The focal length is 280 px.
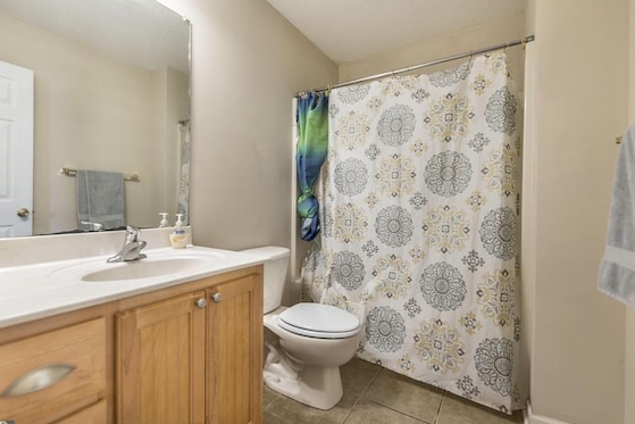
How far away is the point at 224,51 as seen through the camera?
1.56 metres

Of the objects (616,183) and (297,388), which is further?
(297,388)

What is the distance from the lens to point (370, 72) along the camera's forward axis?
8.43ft

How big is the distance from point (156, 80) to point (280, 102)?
88 centimetres

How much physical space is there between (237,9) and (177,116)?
82 cm

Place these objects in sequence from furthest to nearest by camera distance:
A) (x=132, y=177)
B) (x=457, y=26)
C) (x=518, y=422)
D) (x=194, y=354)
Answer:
(x=457, y=26) > (x=518, y=422) > (x=132, y=177) > (x=194, y=354)

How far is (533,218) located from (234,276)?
138 centimetres

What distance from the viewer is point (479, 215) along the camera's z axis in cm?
151

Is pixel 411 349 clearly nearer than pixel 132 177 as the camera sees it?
No

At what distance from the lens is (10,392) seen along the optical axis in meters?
0.54

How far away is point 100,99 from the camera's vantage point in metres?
1.09

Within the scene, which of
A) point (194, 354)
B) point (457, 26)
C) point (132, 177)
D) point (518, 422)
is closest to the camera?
point (194, 354)

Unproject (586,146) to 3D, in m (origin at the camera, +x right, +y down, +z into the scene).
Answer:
(1.15, -0.29, 1.27)

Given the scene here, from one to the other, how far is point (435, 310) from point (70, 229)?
1757 mm

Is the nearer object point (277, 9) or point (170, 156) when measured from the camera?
point (170, 156)

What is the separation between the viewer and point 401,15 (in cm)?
199

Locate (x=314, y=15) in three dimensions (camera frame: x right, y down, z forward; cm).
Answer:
(-3, -141, 197)

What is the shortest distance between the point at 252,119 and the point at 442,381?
1868 millimetres

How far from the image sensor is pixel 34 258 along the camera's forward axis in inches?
36.1

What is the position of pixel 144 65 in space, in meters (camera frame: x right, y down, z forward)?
(-0.79, -0.67, 1.24)

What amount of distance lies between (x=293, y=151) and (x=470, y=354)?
1648 millimetres

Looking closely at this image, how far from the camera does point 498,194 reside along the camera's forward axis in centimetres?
146

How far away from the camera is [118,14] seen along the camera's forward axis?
3.74ft
